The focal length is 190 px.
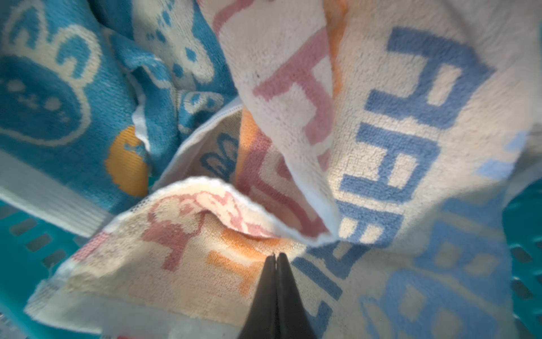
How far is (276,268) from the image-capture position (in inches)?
3.20

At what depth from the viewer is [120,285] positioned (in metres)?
0.105

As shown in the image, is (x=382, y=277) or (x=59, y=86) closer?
(x=59, y=86)

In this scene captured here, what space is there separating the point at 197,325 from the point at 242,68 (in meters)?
0.148

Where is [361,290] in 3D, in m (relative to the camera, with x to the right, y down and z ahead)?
(0.057, 0.077, 0.119)

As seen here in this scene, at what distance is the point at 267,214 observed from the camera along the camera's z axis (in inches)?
3.49

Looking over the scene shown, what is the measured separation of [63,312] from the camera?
0.090 meters

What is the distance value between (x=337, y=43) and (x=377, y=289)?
5.11 inches

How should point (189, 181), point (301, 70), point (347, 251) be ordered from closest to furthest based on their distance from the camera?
point (301, 70), point (189, 181), point (347, 251)

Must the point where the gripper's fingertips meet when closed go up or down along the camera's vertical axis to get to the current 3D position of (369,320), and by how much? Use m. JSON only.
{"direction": "down", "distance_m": 0.039}

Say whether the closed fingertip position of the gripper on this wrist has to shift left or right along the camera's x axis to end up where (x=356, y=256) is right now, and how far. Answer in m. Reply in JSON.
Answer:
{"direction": "right", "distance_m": 0.058}

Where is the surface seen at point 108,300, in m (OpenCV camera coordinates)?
(-0.086, 0.070, 0.101)

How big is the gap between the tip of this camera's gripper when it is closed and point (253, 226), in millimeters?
21

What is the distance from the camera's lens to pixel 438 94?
7.9cm

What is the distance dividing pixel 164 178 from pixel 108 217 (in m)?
0.031

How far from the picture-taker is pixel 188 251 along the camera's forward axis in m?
0.135

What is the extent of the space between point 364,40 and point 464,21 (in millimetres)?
32

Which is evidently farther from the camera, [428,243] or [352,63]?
[428,243]

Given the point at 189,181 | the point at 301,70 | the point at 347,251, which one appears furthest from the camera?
the point at 347,251

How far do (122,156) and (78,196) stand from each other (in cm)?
2.6

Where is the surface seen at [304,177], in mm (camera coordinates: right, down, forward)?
(13, 7, 75)

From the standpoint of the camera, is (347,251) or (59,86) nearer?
(59,86)

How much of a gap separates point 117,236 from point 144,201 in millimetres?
22

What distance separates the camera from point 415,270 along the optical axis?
107mm

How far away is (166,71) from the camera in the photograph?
0.116 metres

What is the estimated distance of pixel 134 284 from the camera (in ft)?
0.360

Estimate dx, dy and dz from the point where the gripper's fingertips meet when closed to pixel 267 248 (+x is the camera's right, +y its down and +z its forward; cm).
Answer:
(-0.2, 0.8, 4.0)
